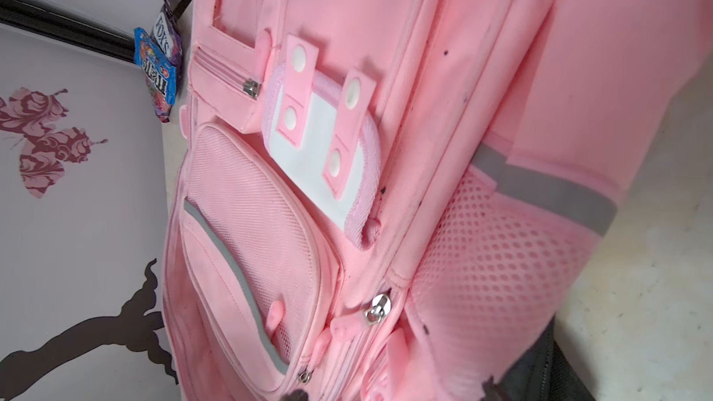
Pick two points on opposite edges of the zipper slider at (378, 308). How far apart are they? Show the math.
True size ~ 1.7 cm
Edge pixels: (372, 324), (386, 293)
Size in pixels = sqrt((386 - 372)**2 + (324 - 293)**2) = 34 px
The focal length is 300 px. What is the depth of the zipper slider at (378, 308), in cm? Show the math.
Depth = focal length * true size / size in pixels = 300 * 1.7 / 34 = 15.0 cm
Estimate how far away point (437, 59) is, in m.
0.120
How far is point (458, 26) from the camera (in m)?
0.112
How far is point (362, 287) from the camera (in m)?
0.155
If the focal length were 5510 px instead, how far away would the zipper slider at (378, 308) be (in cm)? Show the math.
Depth = focal length * true size / size in pixels = 5510 * 1.7 / 34 = 275.5 cm
